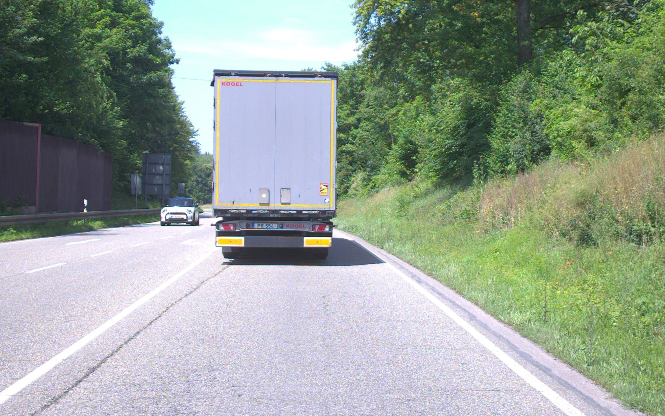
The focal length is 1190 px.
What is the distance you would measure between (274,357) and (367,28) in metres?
39.3

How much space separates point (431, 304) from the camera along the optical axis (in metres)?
16.3

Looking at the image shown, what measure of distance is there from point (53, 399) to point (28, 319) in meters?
5.33

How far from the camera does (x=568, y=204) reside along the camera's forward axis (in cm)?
2264

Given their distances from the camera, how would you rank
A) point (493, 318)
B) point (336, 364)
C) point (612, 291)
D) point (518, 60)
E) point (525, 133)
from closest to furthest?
point (336, 364) < point (493, 318) < point (612, 291) < point (525, 133) < point (518, 60)

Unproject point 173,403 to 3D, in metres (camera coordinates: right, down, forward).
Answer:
(-1.13, 1.43, 8.58)

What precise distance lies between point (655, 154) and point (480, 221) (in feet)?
46.9

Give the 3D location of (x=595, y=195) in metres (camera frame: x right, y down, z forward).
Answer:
(4.57, -0.15, 20.47)

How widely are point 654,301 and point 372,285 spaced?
6843mm

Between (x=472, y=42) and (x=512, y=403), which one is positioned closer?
(x=512, y=403)

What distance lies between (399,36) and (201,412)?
146 ft

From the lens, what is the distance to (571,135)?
30611 millimetres

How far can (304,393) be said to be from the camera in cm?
900

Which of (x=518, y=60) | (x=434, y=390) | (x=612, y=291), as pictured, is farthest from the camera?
(x=518, y=60)

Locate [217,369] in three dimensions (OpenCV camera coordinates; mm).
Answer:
(-971, 1416, 10195)

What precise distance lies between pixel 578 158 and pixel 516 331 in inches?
634

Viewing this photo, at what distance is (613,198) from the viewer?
1940 cm

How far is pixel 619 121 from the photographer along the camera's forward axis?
26.8 metres

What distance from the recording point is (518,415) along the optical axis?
8288 millimetres

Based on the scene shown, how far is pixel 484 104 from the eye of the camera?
46.7 metres

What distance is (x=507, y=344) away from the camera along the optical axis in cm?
1225

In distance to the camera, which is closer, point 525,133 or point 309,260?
point 309,260

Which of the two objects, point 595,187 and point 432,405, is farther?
point 595,187
